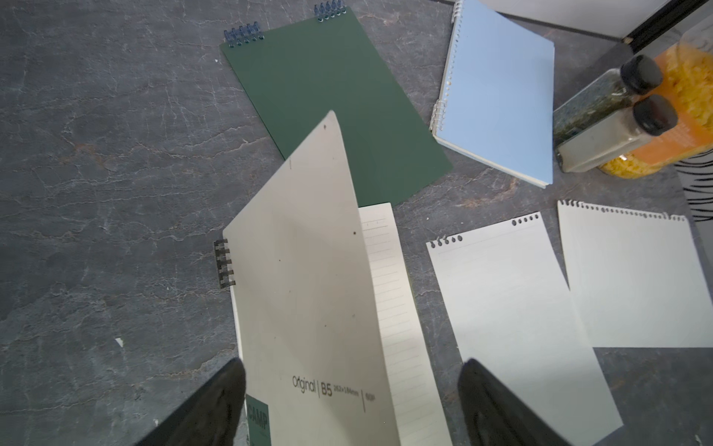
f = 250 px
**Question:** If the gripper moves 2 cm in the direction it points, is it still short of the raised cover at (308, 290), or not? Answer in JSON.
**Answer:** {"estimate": true}

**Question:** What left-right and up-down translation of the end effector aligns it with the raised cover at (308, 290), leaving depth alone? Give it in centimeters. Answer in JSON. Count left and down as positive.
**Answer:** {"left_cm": 2.4, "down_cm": -0.1}

